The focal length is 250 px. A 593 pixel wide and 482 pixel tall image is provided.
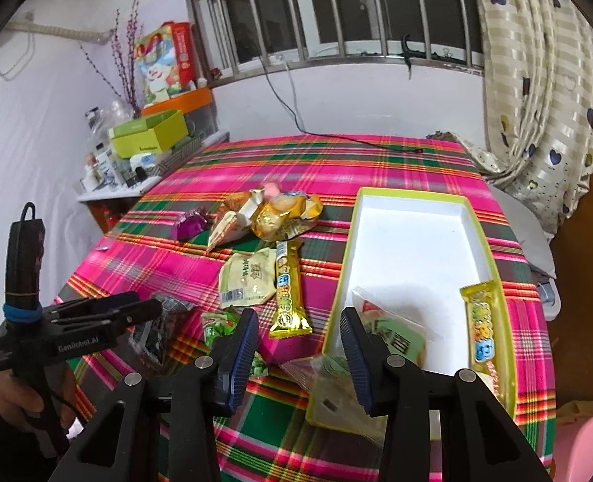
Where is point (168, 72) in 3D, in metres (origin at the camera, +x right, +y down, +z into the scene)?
(-0.482, -0.639, 0.673)

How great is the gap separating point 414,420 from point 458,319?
0.186 meters

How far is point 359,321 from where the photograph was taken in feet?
0.330

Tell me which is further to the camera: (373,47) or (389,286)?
(373,47)

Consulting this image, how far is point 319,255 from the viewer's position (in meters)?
0.283

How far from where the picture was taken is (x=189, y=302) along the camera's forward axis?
0.239 m

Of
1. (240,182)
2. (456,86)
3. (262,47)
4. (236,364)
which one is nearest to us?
(236,364)

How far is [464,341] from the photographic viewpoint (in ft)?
0.549

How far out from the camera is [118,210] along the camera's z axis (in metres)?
1.005

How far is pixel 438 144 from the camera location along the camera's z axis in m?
0.506

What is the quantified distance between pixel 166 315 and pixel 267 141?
57.7cm

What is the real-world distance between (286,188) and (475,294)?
13.05 inches

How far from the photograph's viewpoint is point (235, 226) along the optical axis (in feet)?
0.906

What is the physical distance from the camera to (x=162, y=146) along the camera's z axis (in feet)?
2.121

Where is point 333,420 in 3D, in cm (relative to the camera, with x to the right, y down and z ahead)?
(2.2, 10.8, 11.8)

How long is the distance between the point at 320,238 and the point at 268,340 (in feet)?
0.475

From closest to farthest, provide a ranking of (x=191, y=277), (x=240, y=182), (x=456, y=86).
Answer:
(x=191, y=277)
(x=240, y=182)
(x=456, y=86)

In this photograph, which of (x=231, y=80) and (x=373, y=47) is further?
(x=231, y=80)

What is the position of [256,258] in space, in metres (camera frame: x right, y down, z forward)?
(-0.044, 0.019, 0.267)

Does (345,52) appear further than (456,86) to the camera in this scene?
Yes

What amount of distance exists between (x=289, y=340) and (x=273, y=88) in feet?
2.845

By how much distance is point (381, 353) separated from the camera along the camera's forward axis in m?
0.080

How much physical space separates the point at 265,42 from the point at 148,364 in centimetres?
98.7
